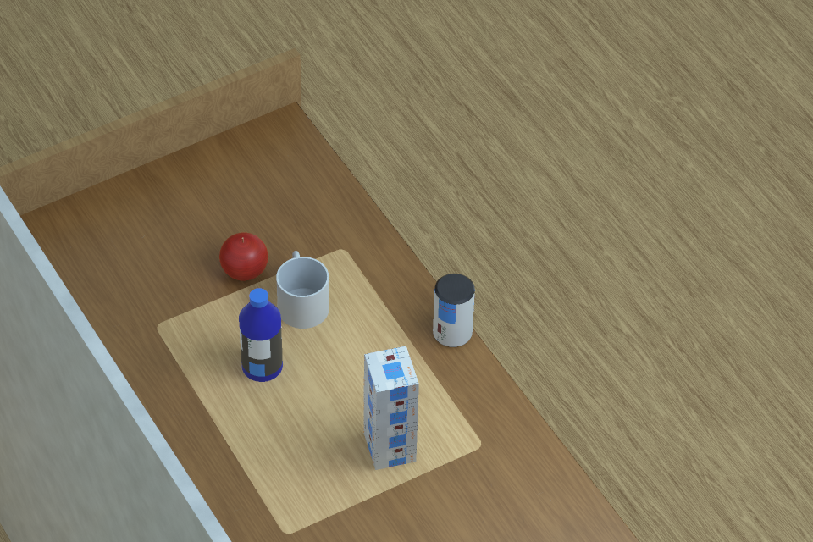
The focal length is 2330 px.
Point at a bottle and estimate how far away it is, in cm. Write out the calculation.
Pixel: (261, 338)
Edges: (239, 336), (281, 333)
Size in pixels = sqrt((281 - 239)^2 + (336 - 333)^2) = 42 px
Physical size: about 6.7 cm
Depth = focal length * physical size / size in pixels = 2330 * 6.7 / 42 = 371.7 cm
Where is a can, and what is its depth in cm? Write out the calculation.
Pixel: (453, 310)
Edges: (433, 309), (472, 311)
Size in pixels = sqrt((472 - 433)^2 + (311 - 309)^2) = 39 px
Physical size: about 6.4 cm
Depth = focal length * physical size / size in pixels = 2330 * 6.4 / 39 = 382.4 cm
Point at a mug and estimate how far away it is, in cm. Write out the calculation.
Pixel: (302, 291)
Edges: (302, 257), (302, 328)
Size in pixels = 328 - 257 = 71 px
Physical size: about 12.0 cm
Depth = focal length * physical size / size in pixels = 2330 * 12.0 / 71 = 393.8 cm
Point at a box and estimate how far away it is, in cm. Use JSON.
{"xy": [390, 407], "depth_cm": 360.9}
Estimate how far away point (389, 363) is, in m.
3.60
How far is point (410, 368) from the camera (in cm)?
359.8
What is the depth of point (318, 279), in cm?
393.1
